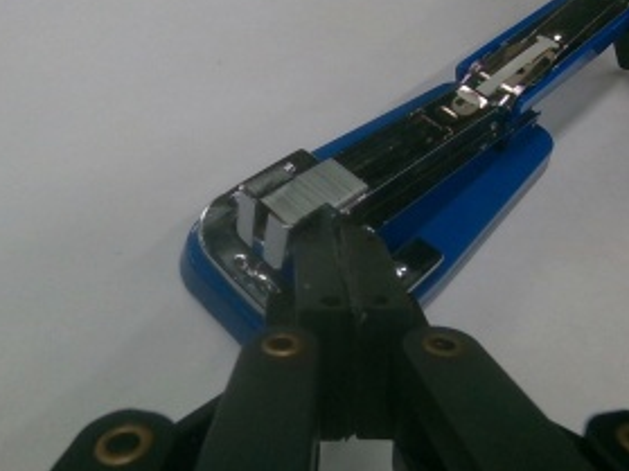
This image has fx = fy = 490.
Relative to the surface at [467, 237], how far back does the surface at [355, 25] sit? Report lengths in cm.
=> 9.0
Determine whether the surface at [113, 100] is positioned at a distance of less than 13 centimetres from the camera.
=> no
I need to know which of the surface at [204, 43] and the surface at [285, 429] is farther from the camera.
=> surface at [204, 43]
Could you estimate how far the surface at [82, 411] is from the camera? Report lengths in cm.
=> 10.6
Depth reading at the surface at [39, 377]? Report lengths in cm.
=> 11.0
